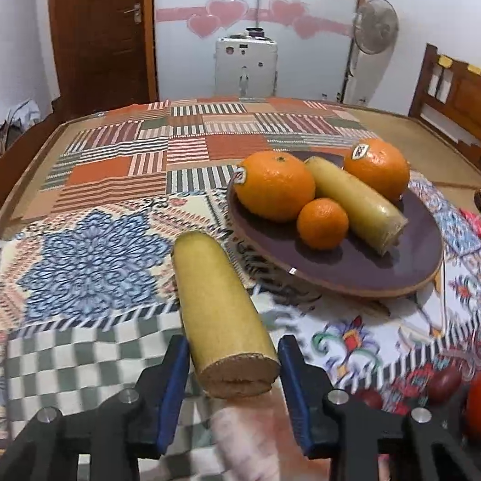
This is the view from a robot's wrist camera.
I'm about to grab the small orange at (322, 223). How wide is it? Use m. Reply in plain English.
The small orange at (322, 223) is roughly 0.036 m across.
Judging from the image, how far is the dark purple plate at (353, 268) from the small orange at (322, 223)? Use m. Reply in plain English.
Measured in 3D, the distance from the dark purple plate at (353, 268) to the small orange at (322, 223) is 0.041 m.
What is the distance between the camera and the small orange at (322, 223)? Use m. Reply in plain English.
The range from the camera to the small orange at (322, 223) is 0.183 m.
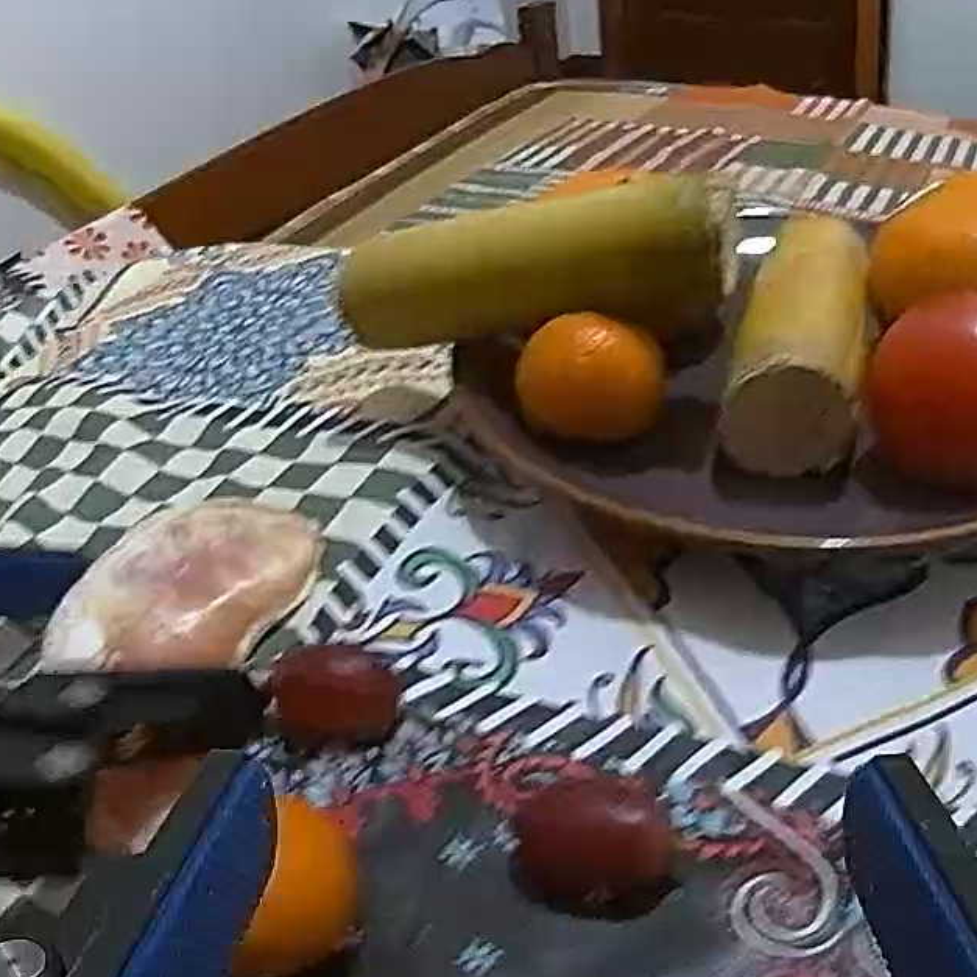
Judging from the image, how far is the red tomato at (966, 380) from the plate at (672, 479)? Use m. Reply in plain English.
Measured in 3D, the distance from the red tomato at (966, 380) to the plate at (672, 479) is 0.077 m.
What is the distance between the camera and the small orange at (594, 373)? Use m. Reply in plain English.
The range from the camera to the small orange at (594, 373) is 0.229 m.
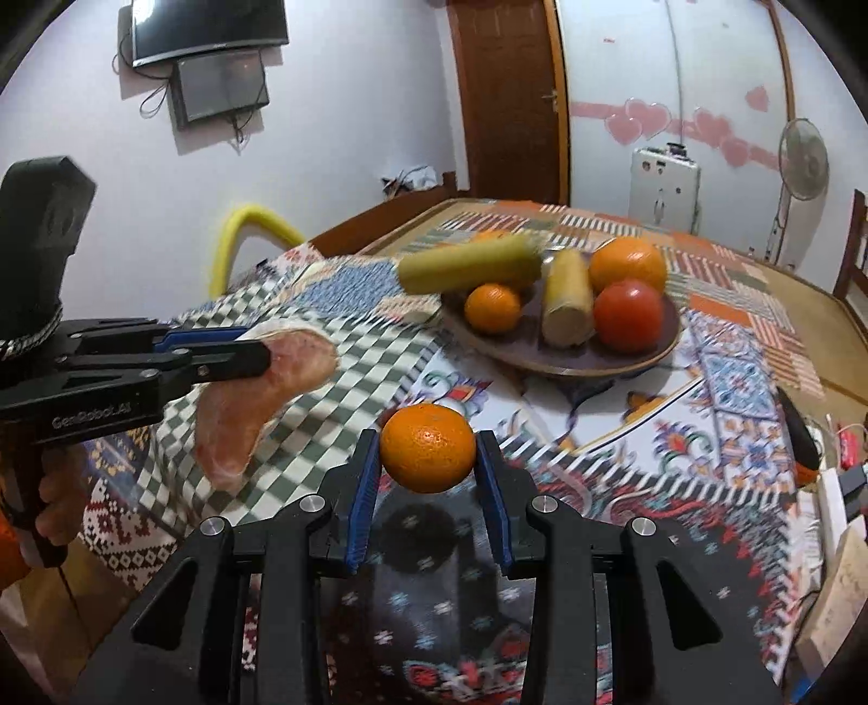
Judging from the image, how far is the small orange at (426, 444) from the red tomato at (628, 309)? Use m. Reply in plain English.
Measured in 3D, the distance from the small orange at (426, 444) to the red tomato at (628, 309) is 0.155 m.
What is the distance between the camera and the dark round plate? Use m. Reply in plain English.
The range from the camera to the dark round plate is 0.221 m.
